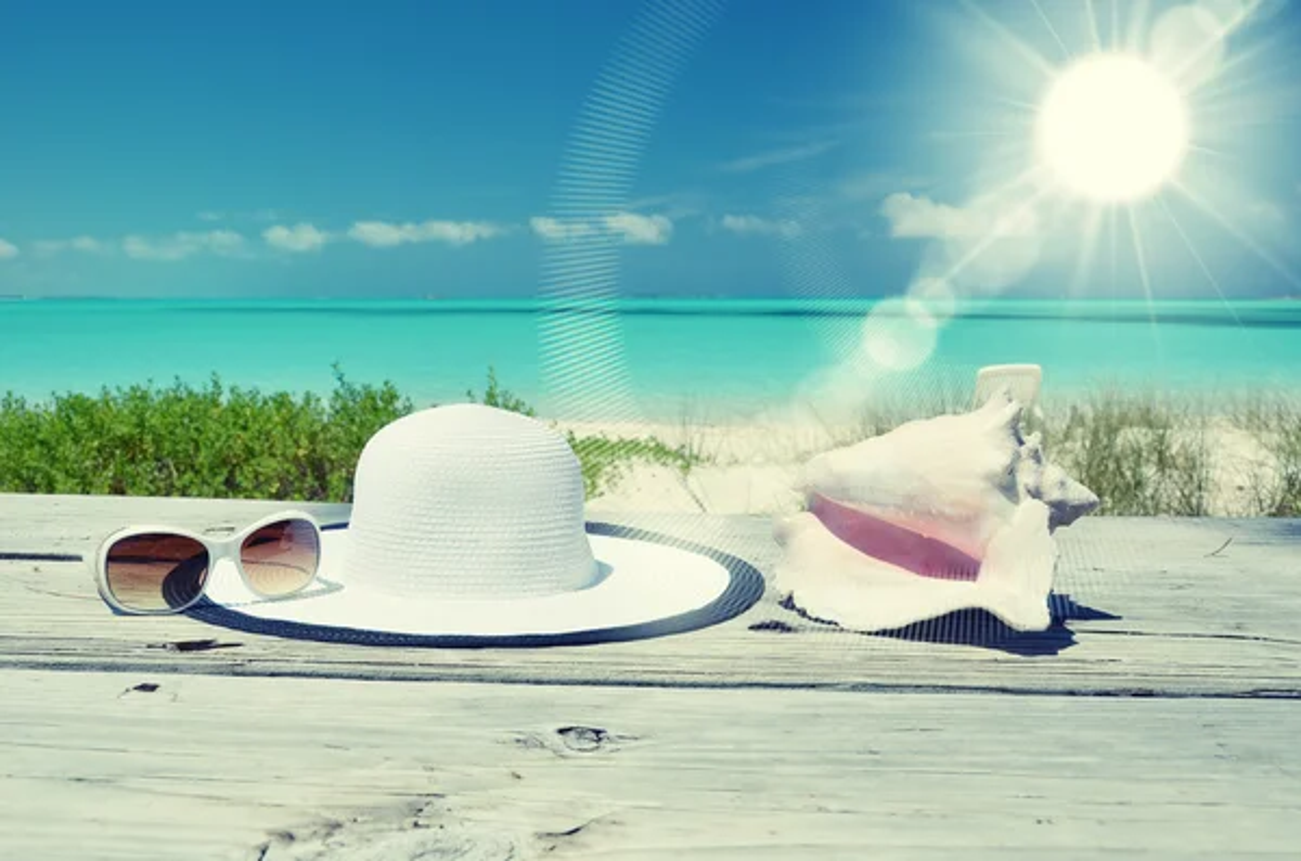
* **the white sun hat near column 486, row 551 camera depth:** 108.4 cm
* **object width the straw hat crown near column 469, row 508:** 14.5 cm
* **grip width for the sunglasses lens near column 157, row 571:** 6.4 cm
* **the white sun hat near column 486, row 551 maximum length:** 34.4 cm
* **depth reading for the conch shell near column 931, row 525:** 108.7 cm
